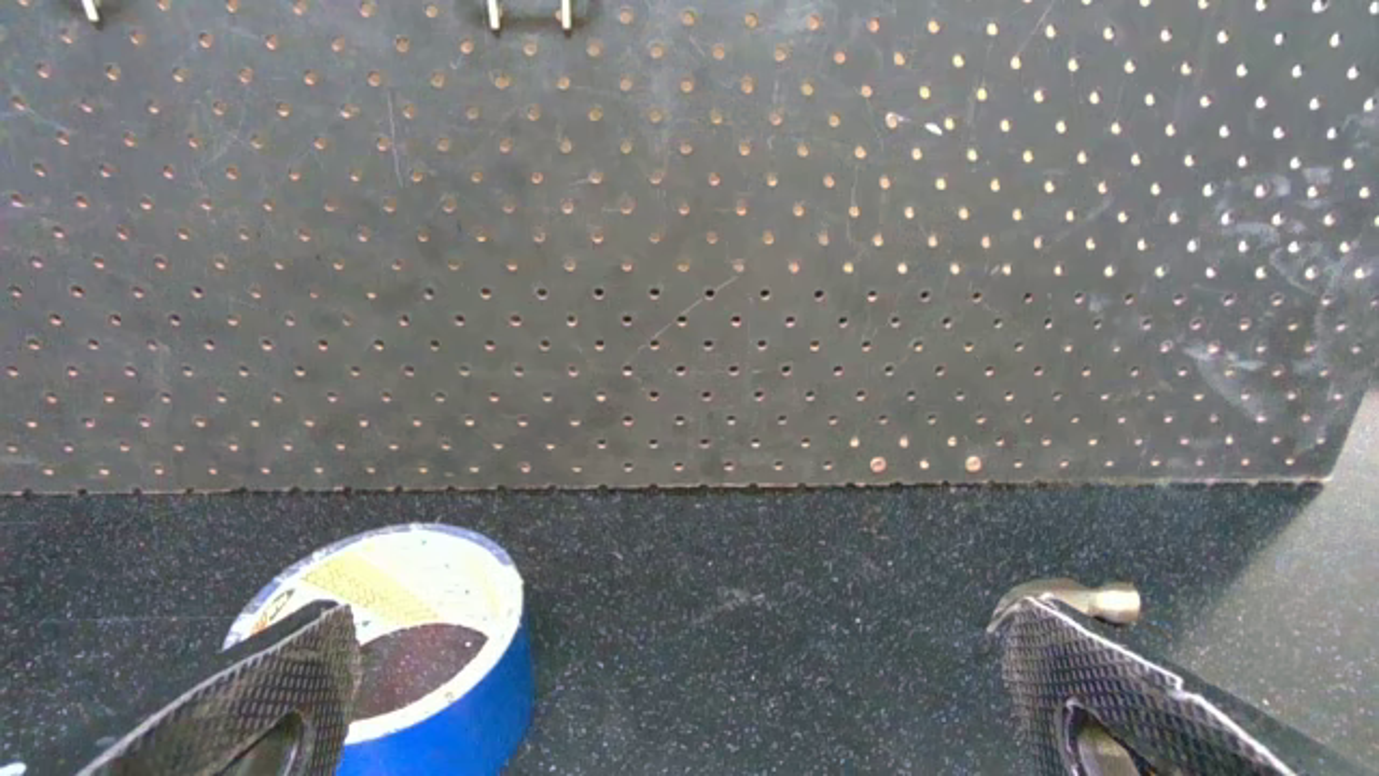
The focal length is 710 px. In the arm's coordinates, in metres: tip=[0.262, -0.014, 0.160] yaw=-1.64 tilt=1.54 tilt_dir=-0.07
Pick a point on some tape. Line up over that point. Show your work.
Tape: pixel (401, 639)
Spot straight below the gripper: below the picture
Offset right in the picture ≈ -0.111 m
Offset up in the picture ≈ 0.121 m
Picture right, in the arm's axes = (cos(yaw), sin(yaw)) = (cos(-1.64), sin(-1.64)) = (-0.069, -0.998)
Picture up, in the arm's axes = (-sin(yaw), cos(yaw)) = (0.998, -0.069)
Move = offset right × picture right + offset up × picture up = -0.111 × (-0.069, -0.998) + 0.121 × (0.998, -0.069) = (0.128, 0.102) m
Goal = tip + move = (0.262, -0.014) + (0.128, 0.102) = (0.390, 0.088) m
Distance to move = √(0.128² + 0.102²) = 0.164 m
Lined up before moving (within 0.02 m)? 0.164 ≥ 0.02, so no
